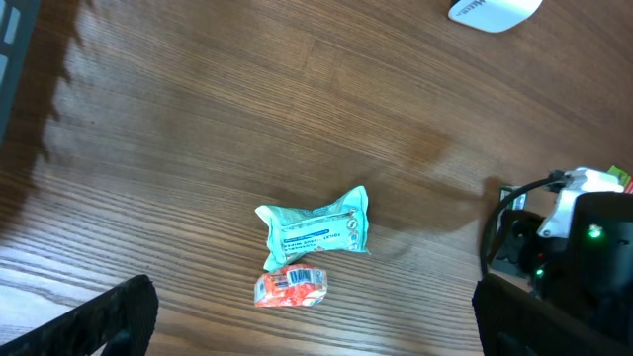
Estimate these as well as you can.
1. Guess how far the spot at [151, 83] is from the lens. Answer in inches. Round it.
12
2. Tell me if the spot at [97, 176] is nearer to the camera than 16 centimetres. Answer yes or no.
No
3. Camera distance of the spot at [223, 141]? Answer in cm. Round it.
34
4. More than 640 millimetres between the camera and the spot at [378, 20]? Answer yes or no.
No
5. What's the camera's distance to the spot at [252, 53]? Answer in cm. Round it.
34
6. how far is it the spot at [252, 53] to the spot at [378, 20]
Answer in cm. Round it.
15
